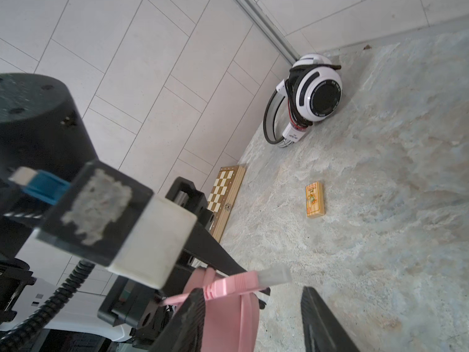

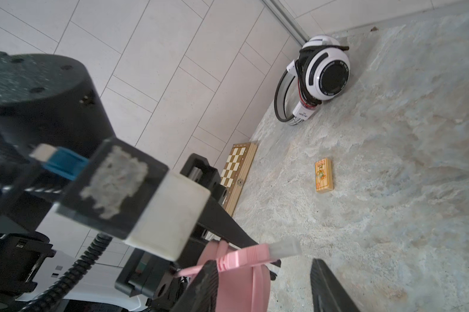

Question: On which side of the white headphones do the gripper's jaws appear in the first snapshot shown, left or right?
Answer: Left

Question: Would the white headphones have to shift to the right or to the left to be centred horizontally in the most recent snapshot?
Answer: Left

